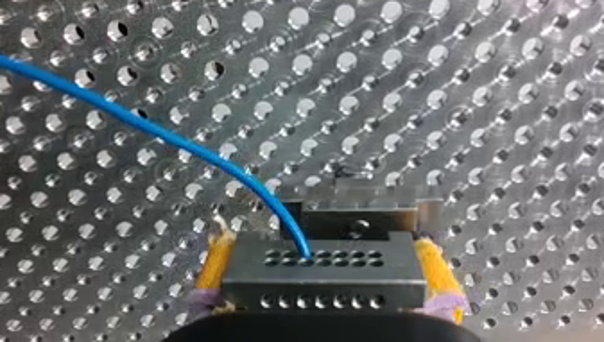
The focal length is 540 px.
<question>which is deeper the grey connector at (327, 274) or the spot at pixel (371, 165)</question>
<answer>spot at pixel (371, 165)</answer>
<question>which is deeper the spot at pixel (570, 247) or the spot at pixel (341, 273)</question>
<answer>spot at pixel (570, 247)</answer>
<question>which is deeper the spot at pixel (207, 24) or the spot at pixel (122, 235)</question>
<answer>spot at pixel (122, 235)</answer>
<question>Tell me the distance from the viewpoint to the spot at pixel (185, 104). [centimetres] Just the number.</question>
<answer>25.3</answer>
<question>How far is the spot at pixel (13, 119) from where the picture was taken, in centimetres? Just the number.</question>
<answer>26.4</answer>
